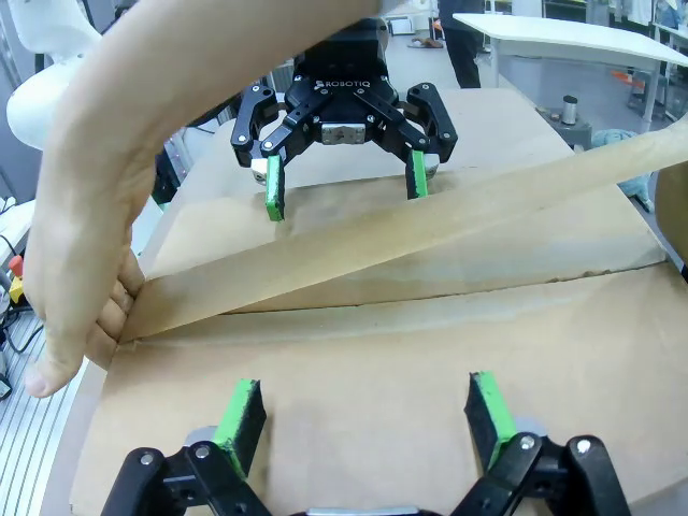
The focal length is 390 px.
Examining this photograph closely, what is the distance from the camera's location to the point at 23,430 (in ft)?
1.503

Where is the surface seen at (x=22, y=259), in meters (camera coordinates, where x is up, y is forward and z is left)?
(0.022, 0.650, 0.677)

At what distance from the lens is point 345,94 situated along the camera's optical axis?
0.286 meters

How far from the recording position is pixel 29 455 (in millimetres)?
424

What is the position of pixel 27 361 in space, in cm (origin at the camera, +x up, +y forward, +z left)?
(-17.6, 57.0, 59.4)

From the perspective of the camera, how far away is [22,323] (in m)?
0.650

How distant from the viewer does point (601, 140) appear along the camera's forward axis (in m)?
1.789

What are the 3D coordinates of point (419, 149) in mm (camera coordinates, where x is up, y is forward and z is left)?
(89, 279, -61)

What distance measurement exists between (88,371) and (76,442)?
0.089 m

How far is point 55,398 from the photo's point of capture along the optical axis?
503 millimetres

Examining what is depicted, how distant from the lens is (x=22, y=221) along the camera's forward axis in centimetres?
77.0

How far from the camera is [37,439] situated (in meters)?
0.447

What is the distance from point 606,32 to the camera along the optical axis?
1.366m
